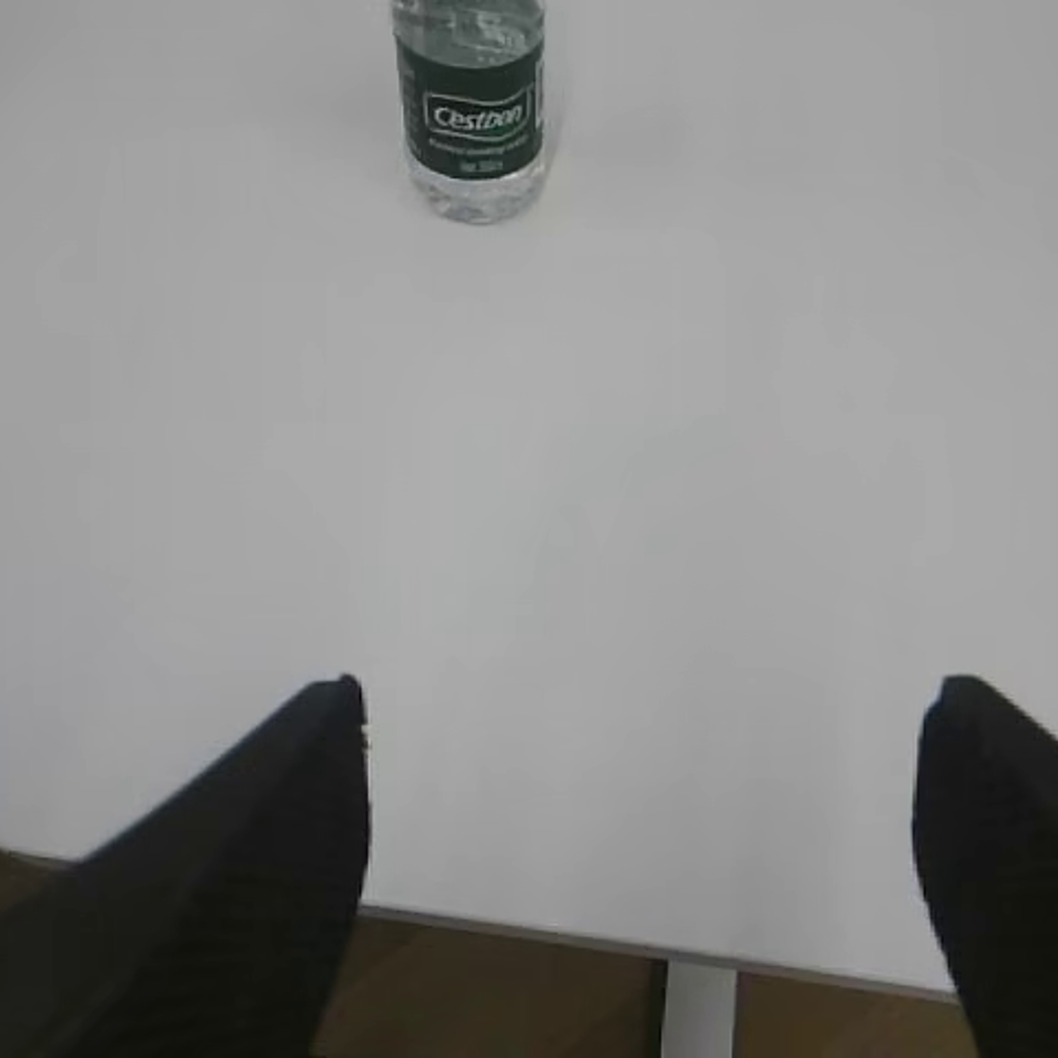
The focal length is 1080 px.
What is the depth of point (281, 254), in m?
0.482
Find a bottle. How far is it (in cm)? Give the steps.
Position in the image: (470, 106)
Opposite edges: (401, 112), (542, 110)
Size in the image = √((542 - 401)² + (112 - 110)²) = 141 px
Actual size ≈ 5.9 cm
Depth = focal length · actual size / size in the image = 1080 · 5.9 / 141 = 45.2 cm
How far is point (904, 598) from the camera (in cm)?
39.8
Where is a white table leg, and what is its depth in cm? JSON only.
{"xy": [699, 1017], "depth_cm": 95.2}
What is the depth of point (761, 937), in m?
0.330
